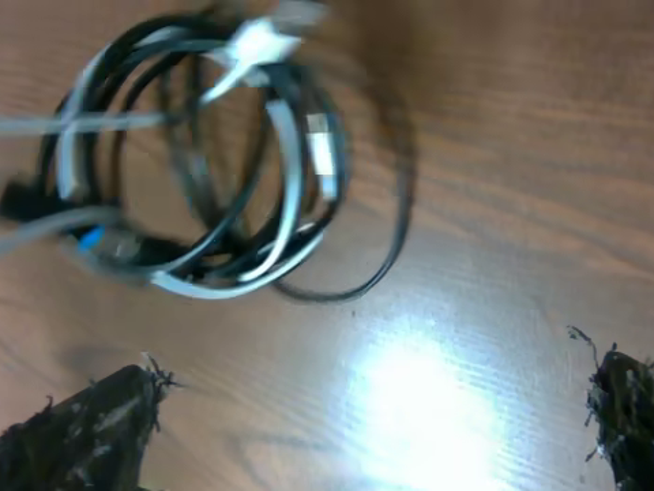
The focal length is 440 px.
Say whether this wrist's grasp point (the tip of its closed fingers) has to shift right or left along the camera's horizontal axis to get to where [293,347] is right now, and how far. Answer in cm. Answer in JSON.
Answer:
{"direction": "left", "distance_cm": 3.2}

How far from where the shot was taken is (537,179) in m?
0.249

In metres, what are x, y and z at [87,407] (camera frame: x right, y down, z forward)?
(-0.041, 0.028, 0.080)

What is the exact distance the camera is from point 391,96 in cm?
28.5

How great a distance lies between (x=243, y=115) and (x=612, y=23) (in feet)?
0.811

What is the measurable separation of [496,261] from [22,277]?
0.489 m

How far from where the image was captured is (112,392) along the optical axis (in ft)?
0.285

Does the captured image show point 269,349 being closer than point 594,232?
No

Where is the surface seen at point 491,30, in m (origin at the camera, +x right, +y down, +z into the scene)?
(0.097, -0.127, 0.253)

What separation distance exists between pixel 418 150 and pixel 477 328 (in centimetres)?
11.9

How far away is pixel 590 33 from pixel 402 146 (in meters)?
0.122

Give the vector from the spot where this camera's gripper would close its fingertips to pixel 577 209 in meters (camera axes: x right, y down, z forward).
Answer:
(0.135, -0.055, 0.146)

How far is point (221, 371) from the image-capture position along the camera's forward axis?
380 mm

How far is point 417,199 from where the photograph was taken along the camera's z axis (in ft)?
0.934

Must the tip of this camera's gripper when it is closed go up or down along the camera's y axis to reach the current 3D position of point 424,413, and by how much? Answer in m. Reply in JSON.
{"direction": "down", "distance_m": 0.081}

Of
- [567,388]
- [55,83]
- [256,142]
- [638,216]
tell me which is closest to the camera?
[638,216]

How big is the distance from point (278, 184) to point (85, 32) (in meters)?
0.247

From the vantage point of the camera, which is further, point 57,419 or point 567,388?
point 567,388

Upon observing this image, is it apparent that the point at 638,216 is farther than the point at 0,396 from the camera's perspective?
No

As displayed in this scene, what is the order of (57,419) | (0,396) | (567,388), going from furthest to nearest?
(0,396)
(567,388)
(57,419)

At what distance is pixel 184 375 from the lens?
40.0cm

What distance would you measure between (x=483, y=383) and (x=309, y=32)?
26.4 centimetres

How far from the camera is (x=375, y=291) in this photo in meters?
0.305

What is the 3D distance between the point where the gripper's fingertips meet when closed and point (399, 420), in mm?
235

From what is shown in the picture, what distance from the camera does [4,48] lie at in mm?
468

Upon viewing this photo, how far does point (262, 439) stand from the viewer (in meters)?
0.367

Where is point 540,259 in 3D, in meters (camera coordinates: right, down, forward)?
(0.127, 0.008, 0.253)
